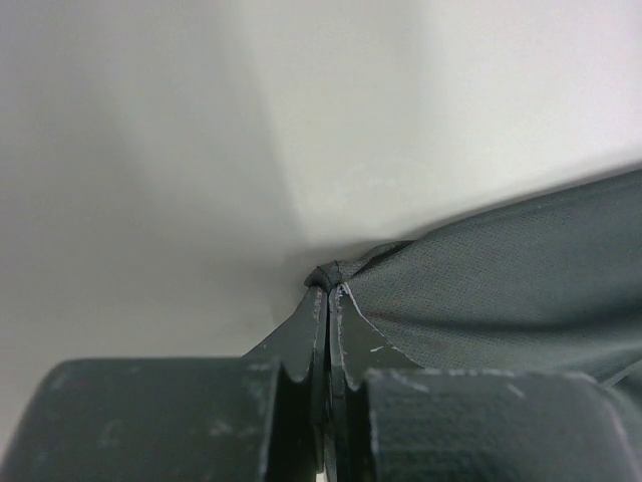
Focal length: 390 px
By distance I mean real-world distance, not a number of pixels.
(1) The spot at (383, 303) from the spot at (164, 315), distance?
Solution: 8.0 cm
(2) Please report the distance between the lens and the spot at (436, 298).
Solution: 16.0 cm
(3) Find the depth of the spot at (489, 231).
Solution: 16.3 cm
(4) Based on this photo, what's the distance between the spot at (436, 298) and the spot at (39, 51)?
Solution: 15.5 cm
(5) Distance to the spot at (383, 303) exceeds distance to the spot at (271, 91) by how much?
Solution: 2.4 cm
